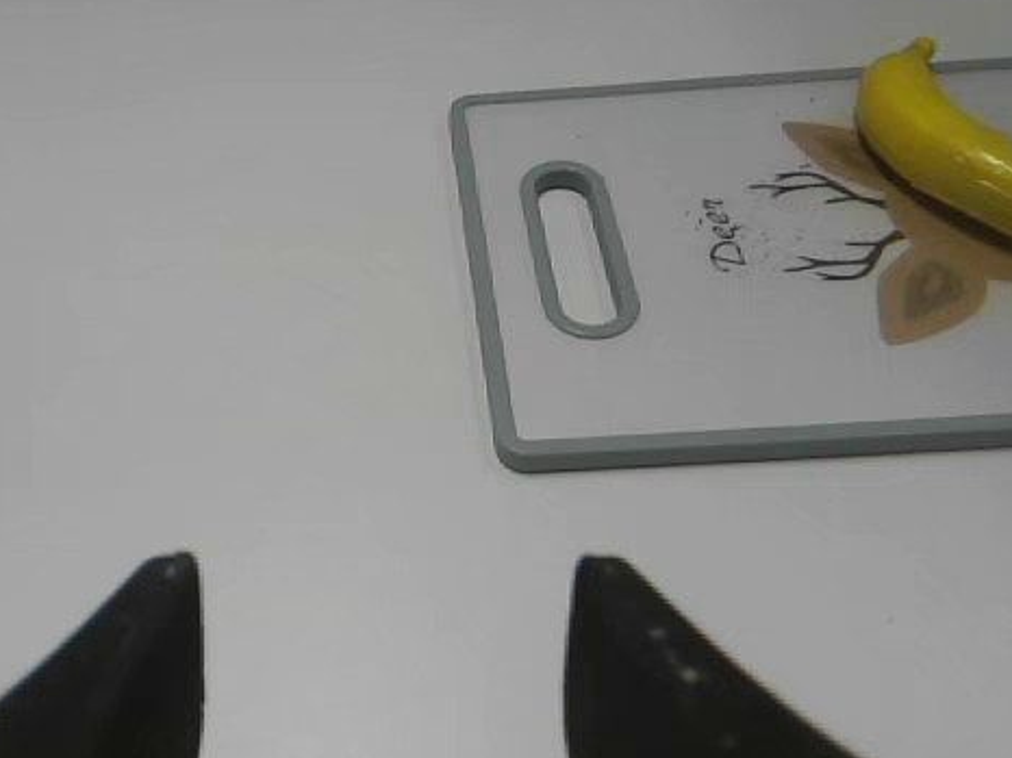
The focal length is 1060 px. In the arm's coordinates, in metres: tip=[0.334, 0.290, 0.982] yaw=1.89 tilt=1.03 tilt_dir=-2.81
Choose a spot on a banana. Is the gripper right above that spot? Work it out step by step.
Banana: pixel (956, 135)
Spot straight below the gripper: below the image
Offset right in the image ≈ 0.241 m
Offset up in the image ≈ 0.309 m
Image right, in the arm's axes = (cos(yaw), sin(yaw)) = (cos(1.89), sin(1.89)) = (-0.314, 0.949)
Image up, in the arm's axes = (-sin(yaw), cos(yaw)) = (-0.949, -0.314)
Move = offset right · image right + offset up · image up = 0.241 · (-0.314, 0.949) + 0.309 · (-0.949, -0.314) = (-0.369, 0.132) m
Goal = tip + move = (0.334, 0.290) + (-0.369, 0.132) = (-0.035, 0.422) m
Length of the move = √((-0.369)² + 0.132²) = 0.392 m
Lined up (within 0.02 m)? 0.392 ≥ 0.02, so no
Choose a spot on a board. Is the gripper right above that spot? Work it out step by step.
Board: pixel (489, 298)
Spot straight below the gripper: below the image
Offset right in the image ≈ 0.044 m
Offset up in the image ≈ 0.249 m
Image right, in the arm's axes = (cos(yaw), sin(yaw)) = (cos(1.89), sin(1.89)) = (-0.314, 0.949)
Image up, in the arm's axes = (-sin(yaw), cos(yaw)) = (-0.949, -0.314)
Move = offset right · image right + offset up · image up = 0.044 · (-0.314, 0.949) + 0.249 · (-0.949, -0.314) = (-0.250, -0.036) m
Goal = tip + move = (0.334, 0.290) + (-0.250, -0.036) = (0.084, 0.254) m
Length of the move = √((-0.250)² + (-0.036)²) = 0.253 m
Lined up (within 0.02 m)? 0.253 ≥ 0.02, so no
